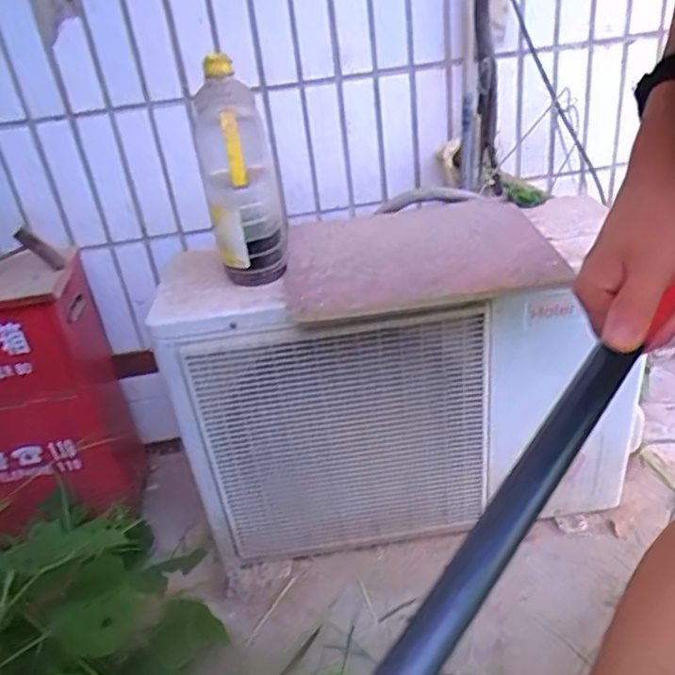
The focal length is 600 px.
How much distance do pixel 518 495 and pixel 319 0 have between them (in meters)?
0.975

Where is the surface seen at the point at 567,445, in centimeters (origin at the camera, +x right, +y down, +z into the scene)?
(12.7, 6.0, 32.8)

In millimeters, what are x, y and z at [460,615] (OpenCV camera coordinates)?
(59, 132, 284)

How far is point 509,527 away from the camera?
1.007 ft

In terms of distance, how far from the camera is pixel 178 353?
875 mm

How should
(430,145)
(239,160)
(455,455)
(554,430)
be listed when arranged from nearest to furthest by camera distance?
(554,430) < (239,160) < (455,455) < (430,145)

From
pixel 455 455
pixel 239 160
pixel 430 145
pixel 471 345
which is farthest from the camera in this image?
pixel 430 145

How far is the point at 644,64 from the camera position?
117.1 centimetres

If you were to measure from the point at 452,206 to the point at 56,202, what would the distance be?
722 millimetres

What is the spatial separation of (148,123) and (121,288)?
325mm

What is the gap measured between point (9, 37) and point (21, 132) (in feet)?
0.653

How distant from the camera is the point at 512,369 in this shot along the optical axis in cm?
95.6

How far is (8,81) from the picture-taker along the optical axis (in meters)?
0.920

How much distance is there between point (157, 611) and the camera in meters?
0.964

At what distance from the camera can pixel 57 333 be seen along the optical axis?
1076 mm

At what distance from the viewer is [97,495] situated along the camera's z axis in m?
1.219

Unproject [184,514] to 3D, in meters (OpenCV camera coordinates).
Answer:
(-0.364, 0.420, 1.415)

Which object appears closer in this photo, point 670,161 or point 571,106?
point 670,161

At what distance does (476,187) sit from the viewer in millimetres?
1169

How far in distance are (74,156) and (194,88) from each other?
24.8 cm

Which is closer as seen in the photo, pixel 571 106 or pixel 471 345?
pixel 471 345

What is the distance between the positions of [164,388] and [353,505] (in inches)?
22.54

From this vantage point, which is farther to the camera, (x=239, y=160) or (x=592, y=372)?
(x=239, y=160)
